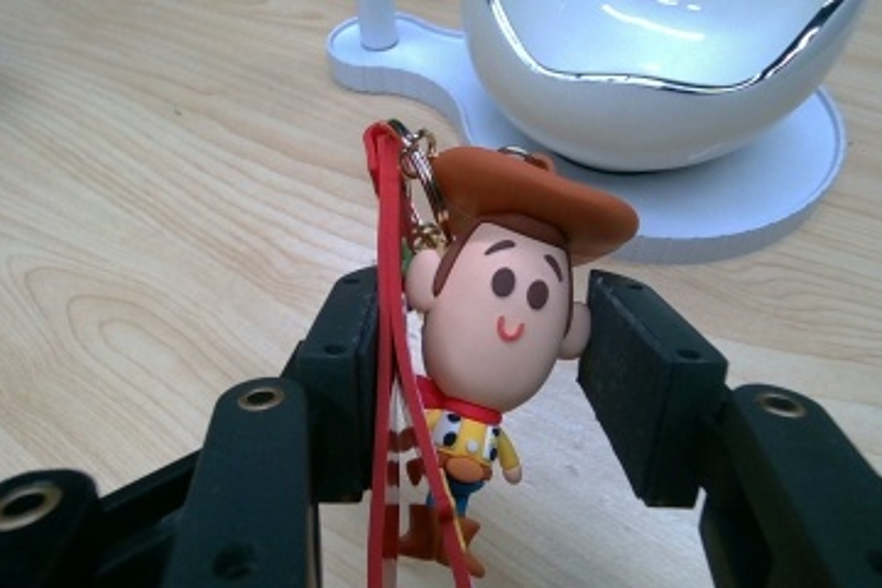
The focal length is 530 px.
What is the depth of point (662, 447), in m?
0.077
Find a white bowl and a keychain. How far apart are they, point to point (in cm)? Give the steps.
White bowl: at (643, 84), depth ≈ 16.0 cm
Keychain: at (527, 224), depth ≈ 8.8 cm
Difference across the image ≈ 6.9 cm
Depth difference = 16.0 − 8.8 = 7.2 cm
Total distance = √(difference across the image² + depth difference²) = √(6.9² + 7.2²) = 10.0 cm
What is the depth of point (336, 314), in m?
0.084
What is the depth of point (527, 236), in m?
0.088
